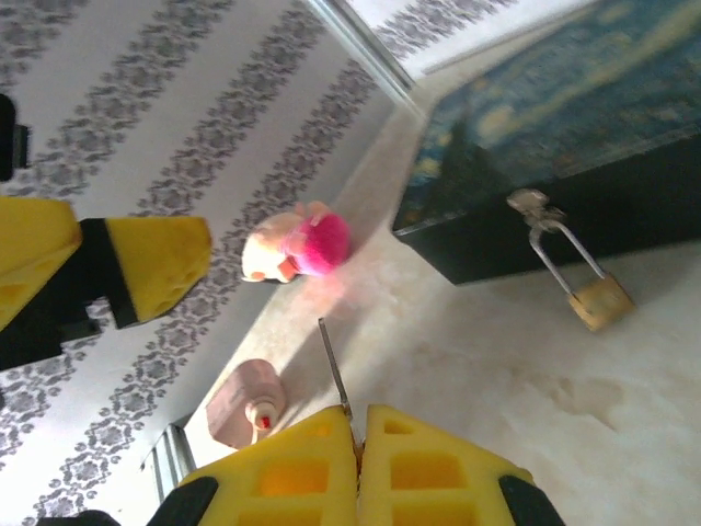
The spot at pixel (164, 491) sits 58.4 cm from the camera.
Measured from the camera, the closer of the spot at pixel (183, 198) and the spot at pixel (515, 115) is the spot at pixel (515, 115).
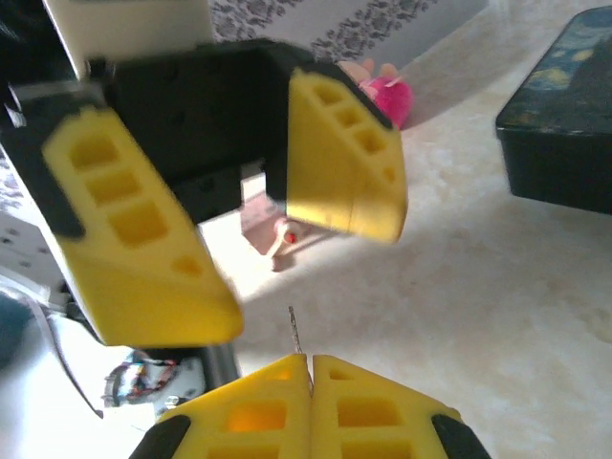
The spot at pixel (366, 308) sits 36.5 cm from the camera.
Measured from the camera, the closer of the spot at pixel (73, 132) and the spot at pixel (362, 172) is the spot at pixel (73, 132).
